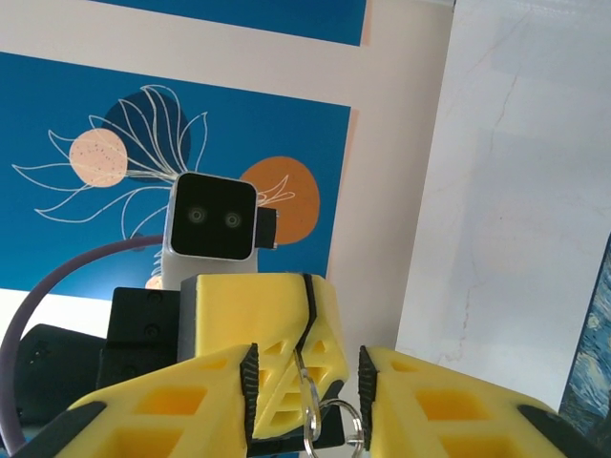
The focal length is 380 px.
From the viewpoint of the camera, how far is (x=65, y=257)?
0.672 metres

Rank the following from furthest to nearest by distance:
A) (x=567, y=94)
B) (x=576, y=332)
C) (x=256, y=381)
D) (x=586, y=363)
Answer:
1. (x=567, y=94)
2. (x=576, y=332)
3. (x=586, y=363)
4. (x=256, y=381)

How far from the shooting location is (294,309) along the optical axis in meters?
0.101

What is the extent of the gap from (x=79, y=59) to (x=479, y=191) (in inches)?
26.38

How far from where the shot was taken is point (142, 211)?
0.672m

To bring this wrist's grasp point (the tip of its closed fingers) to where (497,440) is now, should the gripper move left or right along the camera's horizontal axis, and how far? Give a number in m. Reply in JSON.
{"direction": "right", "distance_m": 0.029}

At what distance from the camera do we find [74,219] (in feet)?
2.183

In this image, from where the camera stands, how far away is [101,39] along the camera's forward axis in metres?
0.634

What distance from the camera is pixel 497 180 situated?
414 mm

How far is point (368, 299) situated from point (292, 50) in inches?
18.64

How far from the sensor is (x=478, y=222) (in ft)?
1.452

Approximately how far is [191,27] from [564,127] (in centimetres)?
58.8

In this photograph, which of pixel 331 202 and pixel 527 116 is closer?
pixel 527 116

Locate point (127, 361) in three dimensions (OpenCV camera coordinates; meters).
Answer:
(-0.069, 0.052, 0.147)

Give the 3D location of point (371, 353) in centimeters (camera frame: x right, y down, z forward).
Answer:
(1.5, 2.8, 8.4)

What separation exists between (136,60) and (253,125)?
228 millimetres

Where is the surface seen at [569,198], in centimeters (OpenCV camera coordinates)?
(22.2, -2.5, 31.0)

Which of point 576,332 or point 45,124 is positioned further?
point 45,124

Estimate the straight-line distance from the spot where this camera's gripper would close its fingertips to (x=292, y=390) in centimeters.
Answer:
2.8

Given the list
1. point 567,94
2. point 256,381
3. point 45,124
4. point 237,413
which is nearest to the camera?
point 237,413

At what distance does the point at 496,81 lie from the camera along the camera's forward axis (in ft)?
1.446

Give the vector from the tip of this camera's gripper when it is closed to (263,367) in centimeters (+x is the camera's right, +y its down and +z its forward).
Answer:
(-1.3, 0.6, 1.2)

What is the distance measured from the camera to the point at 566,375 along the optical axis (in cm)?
29.0

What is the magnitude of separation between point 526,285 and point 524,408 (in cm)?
33.3

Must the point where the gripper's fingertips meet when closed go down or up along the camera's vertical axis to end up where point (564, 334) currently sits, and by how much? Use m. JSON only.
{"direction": "down", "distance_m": 0.050}

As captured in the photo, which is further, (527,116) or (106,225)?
(106,225)

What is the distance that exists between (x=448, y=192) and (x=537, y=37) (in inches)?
8.36
